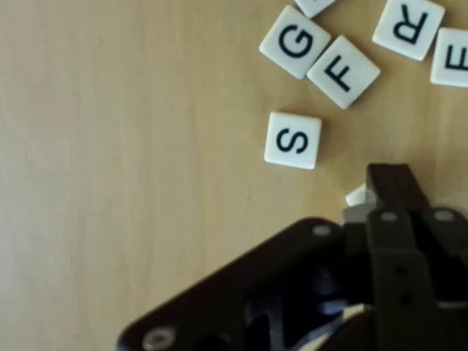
Input: Does one of the letter tiles measure wider than 0.8 centimeters across?
Output: Yes.
Input: What's the z-distance of the letter tiles from the camera (centimeters)?
Output: 16.6 centimeters.
